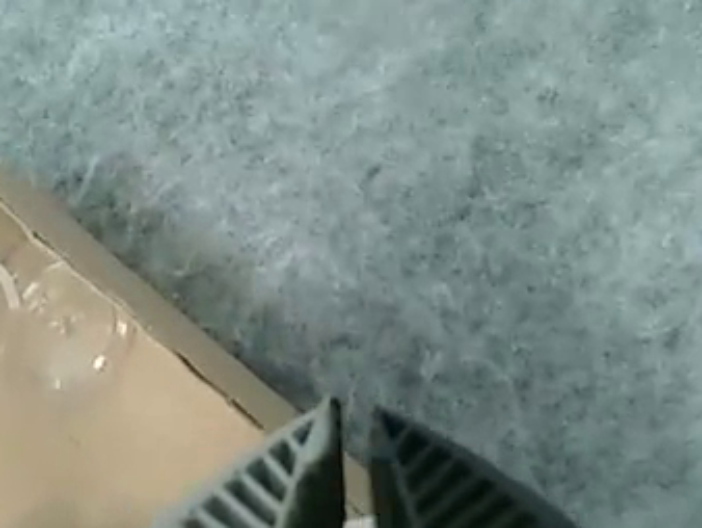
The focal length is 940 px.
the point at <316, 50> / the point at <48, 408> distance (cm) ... 10.8
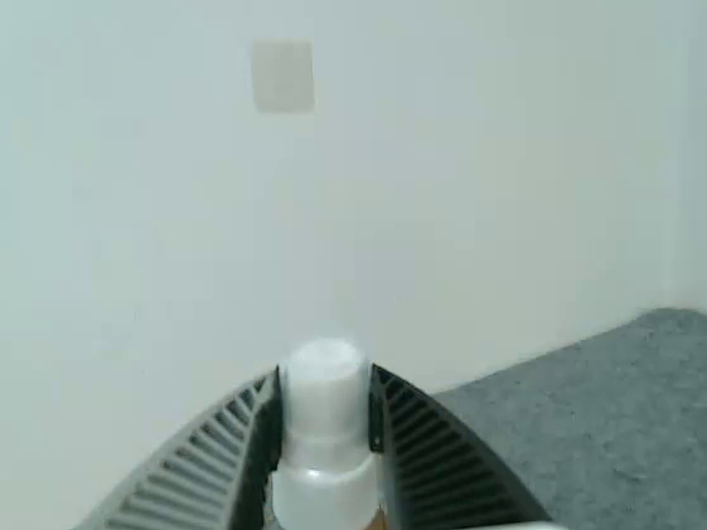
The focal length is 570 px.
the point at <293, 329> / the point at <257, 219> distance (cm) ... 12.1
